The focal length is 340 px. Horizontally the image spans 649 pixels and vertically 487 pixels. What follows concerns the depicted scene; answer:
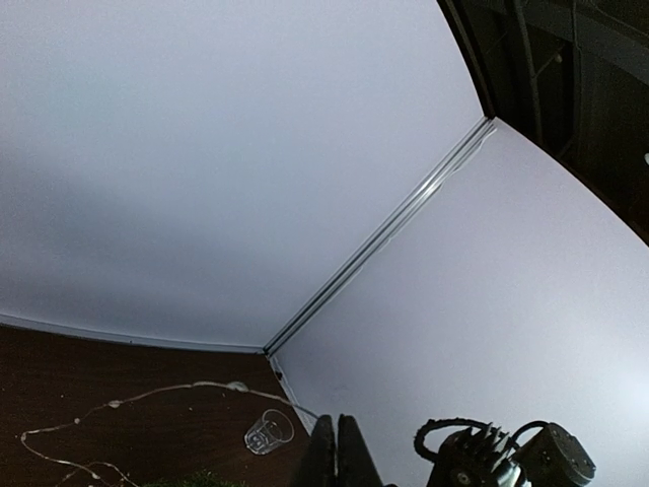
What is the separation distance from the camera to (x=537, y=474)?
16.9 cm

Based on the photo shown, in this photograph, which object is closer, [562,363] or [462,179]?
[562,363]

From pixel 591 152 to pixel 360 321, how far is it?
2936mm

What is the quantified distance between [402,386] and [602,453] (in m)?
0.52

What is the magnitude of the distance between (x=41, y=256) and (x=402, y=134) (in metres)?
0.77

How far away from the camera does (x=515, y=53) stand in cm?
225.9

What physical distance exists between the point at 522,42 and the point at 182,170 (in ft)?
8.75

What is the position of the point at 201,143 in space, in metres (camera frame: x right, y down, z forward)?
(-0.211, -0.176, 0.499)

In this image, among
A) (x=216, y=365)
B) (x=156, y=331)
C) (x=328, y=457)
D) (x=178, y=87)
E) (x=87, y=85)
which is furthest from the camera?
(x=216, y=365)

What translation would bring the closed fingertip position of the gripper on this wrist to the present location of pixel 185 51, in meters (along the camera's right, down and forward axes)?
(-0.206, -0.332, 0.291)

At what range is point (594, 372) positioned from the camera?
0.56m

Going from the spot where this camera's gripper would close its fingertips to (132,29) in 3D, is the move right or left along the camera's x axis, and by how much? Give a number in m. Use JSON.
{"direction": "left", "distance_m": 0.261}

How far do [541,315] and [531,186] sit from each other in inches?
12.32

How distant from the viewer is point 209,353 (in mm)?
824

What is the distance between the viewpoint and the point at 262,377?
2.949ft

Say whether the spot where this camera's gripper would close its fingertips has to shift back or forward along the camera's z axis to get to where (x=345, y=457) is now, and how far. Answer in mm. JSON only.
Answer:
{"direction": "back", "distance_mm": 24}

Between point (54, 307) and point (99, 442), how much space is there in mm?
274

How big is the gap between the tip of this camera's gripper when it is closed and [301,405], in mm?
942

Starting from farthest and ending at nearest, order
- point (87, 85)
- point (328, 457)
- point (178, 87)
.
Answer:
point (178, 87), point (87, 85), point (328, 457)

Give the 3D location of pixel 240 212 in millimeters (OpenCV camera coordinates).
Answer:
(-179, -79, 638)

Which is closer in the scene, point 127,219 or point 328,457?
point 328,457

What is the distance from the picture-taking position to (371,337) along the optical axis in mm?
882

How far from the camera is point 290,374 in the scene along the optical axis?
99.3 cm

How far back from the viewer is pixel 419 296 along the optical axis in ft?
2.75

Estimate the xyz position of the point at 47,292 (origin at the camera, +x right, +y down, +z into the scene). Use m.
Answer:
(-0.535, 0.073, 0.481)

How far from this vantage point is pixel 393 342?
84.4 cm
